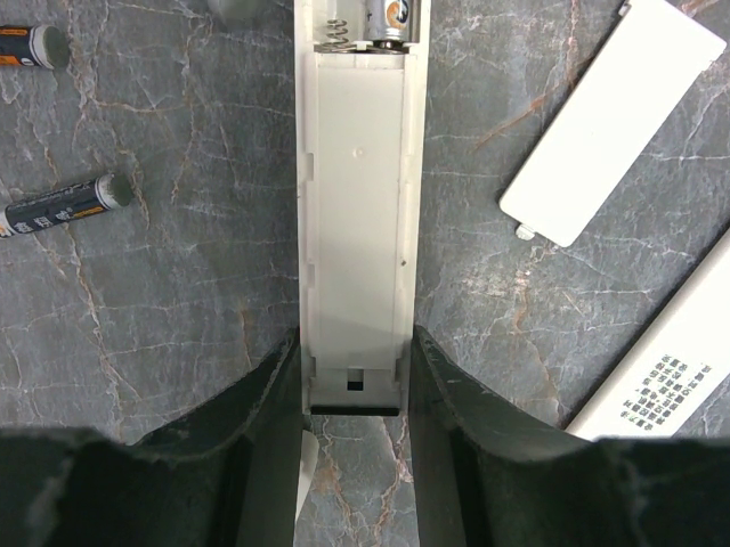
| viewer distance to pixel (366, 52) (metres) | 0.106 |
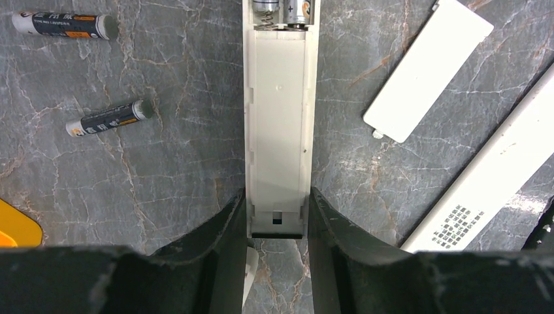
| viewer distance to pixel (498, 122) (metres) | 0.133 |
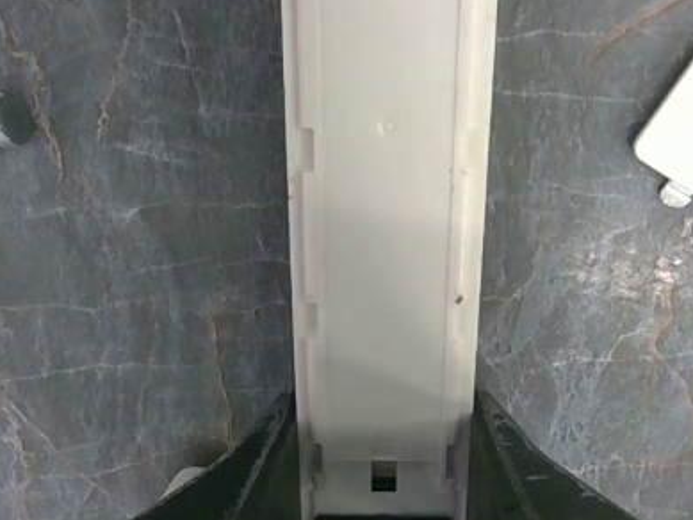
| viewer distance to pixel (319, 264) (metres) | 0.117 |
